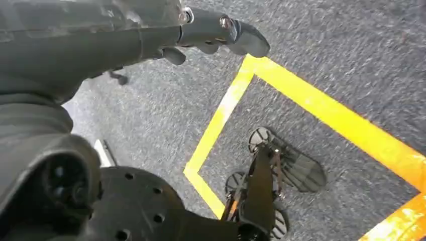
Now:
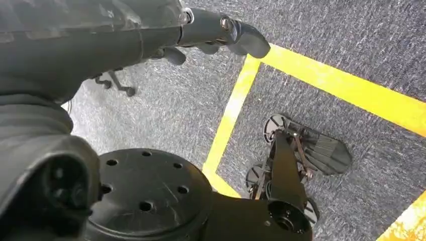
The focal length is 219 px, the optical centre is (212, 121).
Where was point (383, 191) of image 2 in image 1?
[348, 213]
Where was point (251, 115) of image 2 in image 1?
[239, 123]
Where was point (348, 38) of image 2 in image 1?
[338, 66]
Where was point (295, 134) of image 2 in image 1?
[276, 151]
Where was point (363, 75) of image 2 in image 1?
[347, 104]
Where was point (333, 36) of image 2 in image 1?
[325, 62]
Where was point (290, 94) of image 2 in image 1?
[277, 110]
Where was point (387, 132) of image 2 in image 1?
[360, 160]
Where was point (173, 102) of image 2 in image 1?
[164, 98]
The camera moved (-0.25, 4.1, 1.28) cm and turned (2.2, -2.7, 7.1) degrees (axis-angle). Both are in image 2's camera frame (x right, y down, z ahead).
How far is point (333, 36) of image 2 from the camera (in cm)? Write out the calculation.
Same point in image 1: (325, 62)
Lens distortion: small
Without the rotation = (325, 62) rotated by (-2.2, 2.7, -7.1) degrees = (329, 55)
Parallax in y = 55 - 36 = 19 px
Pixels from centre = 55 - 121 = -66 px
Depth = (focal length * move down - pixels from centre * move ahead) / parallax = (219 * 4.1 - (-66) * 1.28) / 19 = (897.9 - (-84.48)) / 19 = 982.38 / 19 = 51.7 cm
